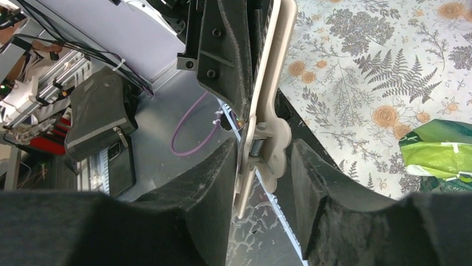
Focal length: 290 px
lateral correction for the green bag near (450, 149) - Right by 16 cm
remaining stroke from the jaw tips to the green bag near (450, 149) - 5 cm
